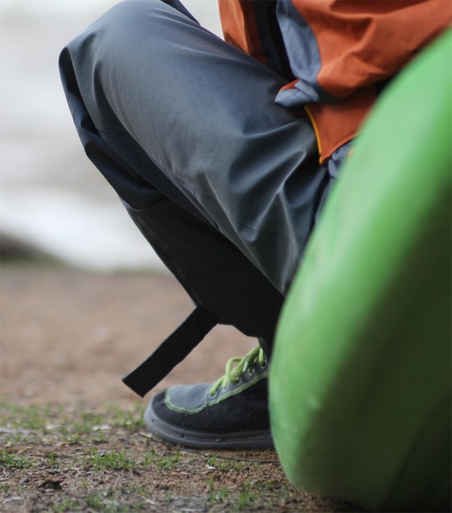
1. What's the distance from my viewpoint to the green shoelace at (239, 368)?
1802mm
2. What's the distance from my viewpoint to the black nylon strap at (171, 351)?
1756mm
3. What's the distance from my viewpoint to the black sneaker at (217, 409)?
1796mm
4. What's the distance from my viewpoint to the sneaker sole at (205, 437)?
1791mm
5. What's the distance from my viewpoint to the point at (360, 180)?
1207mm
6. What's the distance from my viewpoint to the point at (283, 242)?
1438mm
